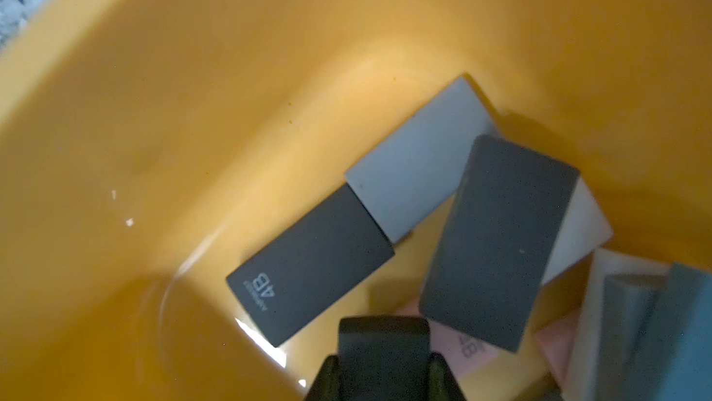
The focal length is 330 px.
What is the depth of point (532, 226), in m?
0.079
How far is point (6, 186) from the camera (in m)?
0.045
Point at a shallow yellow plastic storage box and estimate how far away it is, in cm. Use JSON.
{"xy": [135, 188], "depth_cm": 6.9}
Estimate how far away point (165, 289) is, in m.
0.101
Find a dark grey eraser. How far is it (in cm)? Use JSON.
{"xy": [300, 274], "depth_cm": 9.5}
